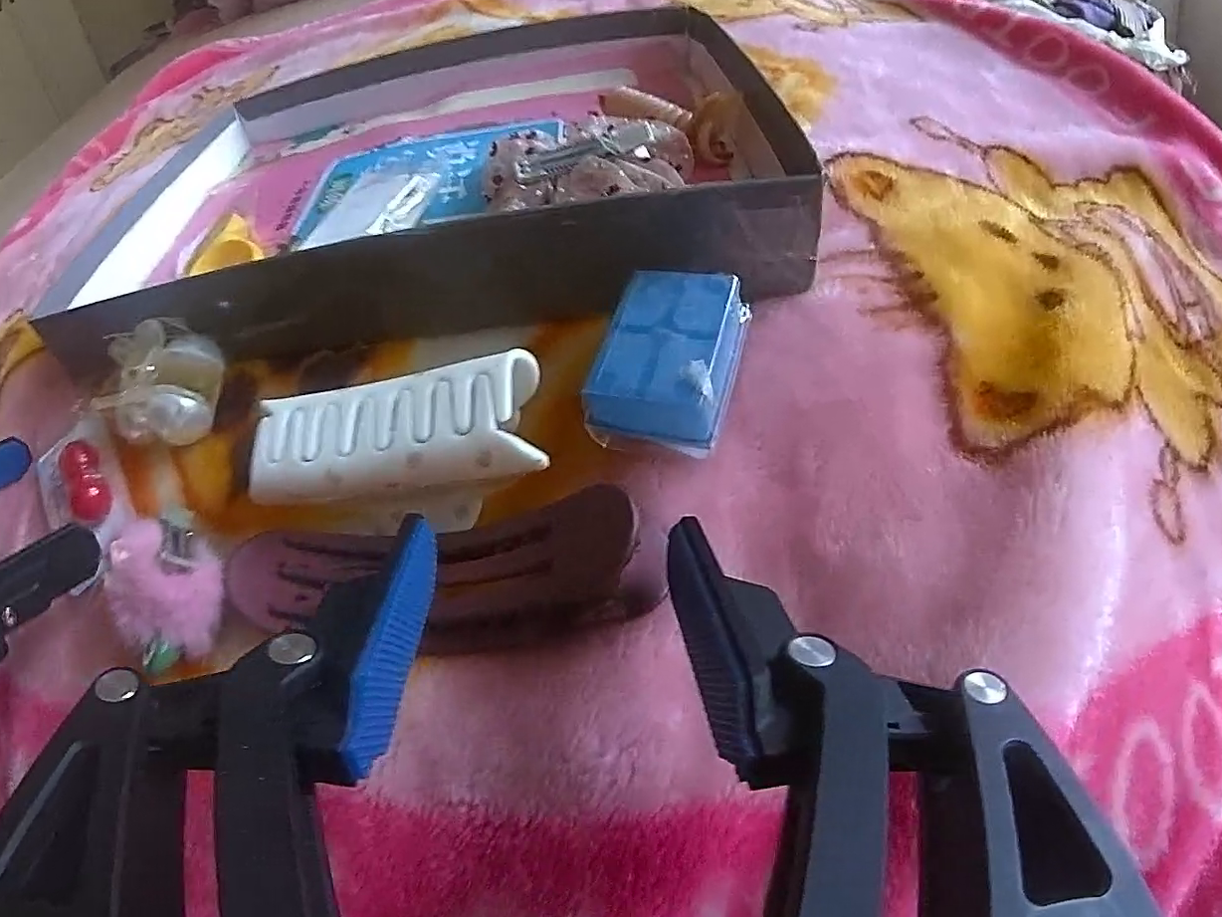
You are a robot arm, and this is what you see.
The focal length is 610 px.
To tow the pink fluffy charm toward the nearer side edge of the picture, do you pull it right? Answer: no
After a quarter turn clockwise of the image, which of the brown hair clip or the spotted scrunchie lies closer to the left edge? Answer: the brown hair clip
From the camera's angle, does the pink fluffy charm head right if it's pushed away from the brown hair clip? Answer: no
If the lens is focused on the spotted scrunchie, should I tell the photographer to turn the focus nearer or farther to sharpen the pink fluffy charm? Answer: nearer
